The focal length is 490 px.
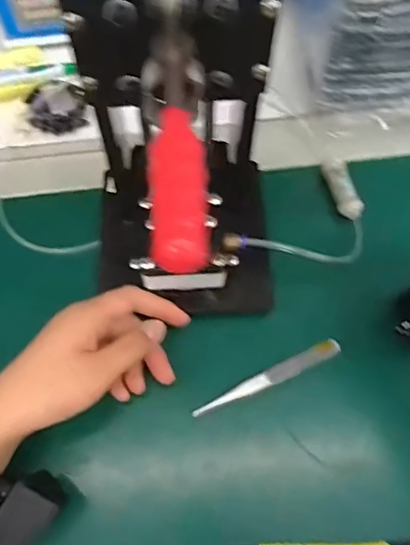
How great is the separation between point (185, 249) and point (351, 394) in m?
0.495

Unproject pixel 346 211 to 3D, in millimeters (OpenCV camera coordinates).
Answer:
(112, -49, 406)

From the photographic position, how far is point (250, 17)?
0.709 ft

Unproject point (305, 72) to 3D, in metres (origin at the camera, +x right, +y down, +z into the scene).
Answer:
(0.084, -0.170, 0.425)

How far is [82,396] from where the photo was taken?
29.7 cm

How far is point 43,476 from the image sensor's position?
0.292 m

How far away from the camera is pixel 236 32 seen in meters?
0.219

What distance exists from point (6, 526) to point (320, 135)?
0.382m

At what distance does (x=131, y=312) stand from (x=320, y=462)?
0.380 m

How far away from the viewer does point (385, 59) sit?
38.0 centimetres

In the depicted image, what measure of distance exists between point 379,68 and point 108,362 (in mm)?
299

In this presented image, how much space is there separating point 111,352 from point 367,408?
389mm

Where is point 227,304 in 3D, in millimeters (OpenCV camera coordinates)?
(15, 24, 364)

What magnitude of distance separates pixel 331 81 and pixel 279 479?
45.6 cm

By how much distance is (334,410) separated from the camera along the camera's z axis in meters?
0.605

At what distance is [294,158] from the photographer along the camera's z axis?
431 millimetres

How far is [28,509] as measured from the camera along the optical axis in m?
0.282

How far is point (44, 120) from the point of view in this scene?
0.419 meters
